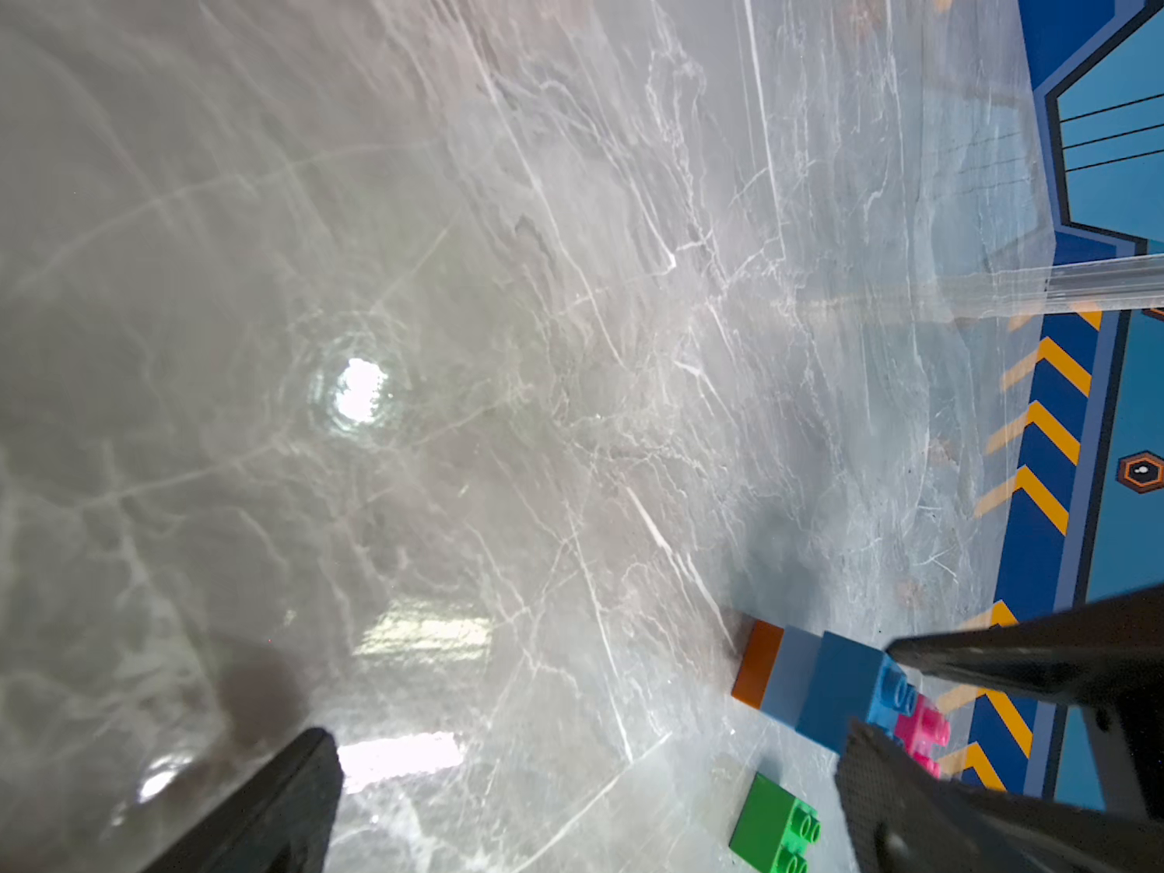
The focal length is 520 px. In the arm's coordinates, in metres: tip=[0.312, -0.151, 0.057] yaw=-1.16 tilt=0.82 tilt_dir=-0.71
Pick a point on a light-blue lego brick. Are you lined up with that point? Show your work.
Light-blue lego brick: at (860, 688)
Where the gripper would land if it went straight down: (469, 664)
Gap right in the picture ≈ 0.106 m
Gap up in the picture ≈ -0.028 m
Picture right, in the arm's axes = (cos(yaw), sin(yaw)) = (cos(-1.16), sin(-1.16)) = (0.399, -0.917)
Picture up, in the arm's axes = (-sin(yaw), cos(yaw)) = (0.917, 0.399)
Move = gap right * picture right + gap up * picture up = 0.106 * (0.399, -0.917) + (-0.028) * (0.917, 0.399) = (0.017, -0.108) m
Target = tip + move = (0.312, -0.151) + (0.017, -0.108) = (0.329, -0.259) m
Length of the move = sqrt(0.017^2 + (-0.108)^2) = 0.109 m
Lined up (within 0.02 m)? 0.109 >= 0.02, so no
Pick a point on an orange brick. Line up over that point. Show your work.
Orange brick: at (767, 633)
Where the gripper would land if it went straight down: (469, 664)
Gap right in the picture ≈ 0.128 m
Gap up in the picture ≈ -0.033 m (measured in the arm's xy plane; from this camera angle, the point appears above the landing spot)
Picture right, in the arm's axes = (cos(yaw), sin(yaw)) = (cos(-1.16), sin(-1.16)) = (0.399, -0.917)
Picture up, in the arm's axes = (-sin(yaw), cos(yaw)) = (0.917, 0.399)
Move = gap right * picture right + gap up * picture up = 0.128 * (0.399, -0.917) + (-0.033) * (0.917, 0.399) = (0.021, -0.131) m
Target = tip + move = (0.312, -0.151) + (0.021, -0.131) = (0.333, -0.282) m
Length of the move = sqrt(0.021^2 + (-0.131)^2) = 0.133 m
Lined up before moving (within 0.02 m)? 0.133 >= 0.02, so no
